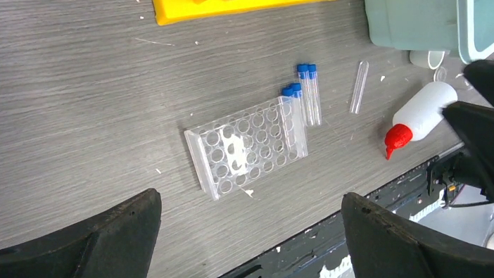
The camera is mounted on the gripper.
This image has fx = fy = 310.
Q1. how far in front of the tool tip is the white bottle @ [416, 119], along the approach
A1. Around 0.269 meters.

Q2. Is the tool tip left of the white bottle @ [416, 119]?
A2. Yep.

